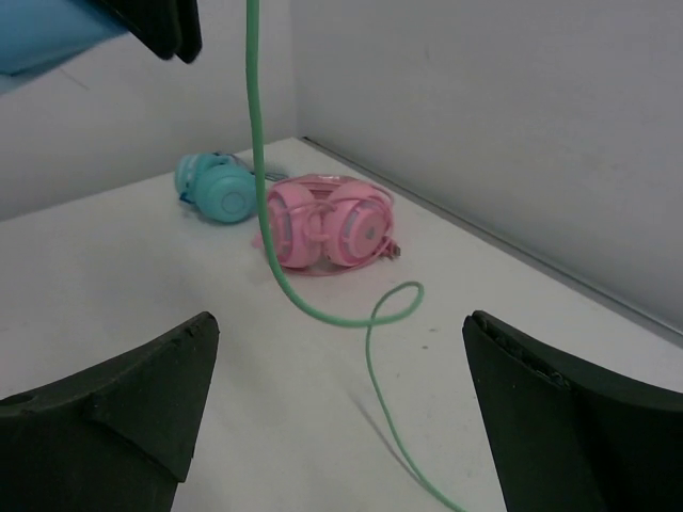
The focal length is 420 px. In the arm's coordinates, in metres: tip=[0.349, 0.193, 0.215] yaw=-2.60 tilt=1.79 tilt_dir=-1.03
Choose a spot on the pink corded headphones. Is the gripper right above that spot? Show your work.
Pink corded headphones: at (335, 218)
Spot straight below the gripper: below the image
Error right in the image ~ -0.009 m
Error up in the image ~ 0.305 m
Image right, in the arm's axes = (cos(yaw), sin(yaw)) = (cos(-2.60), sin(-2.60)) = (-0.857, -0.516)
Image up, in the arm's axes = (-sin(yaw), cos(yaw)) = (0.516, -0.857)
Move = error right * image right + error up * image up = -0.009 * (-0.857, -0.516) + 0.305 * (0.516, -0.857) = (0.165, -0.257) m
Target = tip + move = (0.349, 0.193) + (0.165, -0.257) = (0.514, -0.064) m
Length of the move = sqrt(0.165**2 + (-0.257)**2) = 0.305 m
Lined up (within 0.02 m)? 0.305 >= 0.02, so no
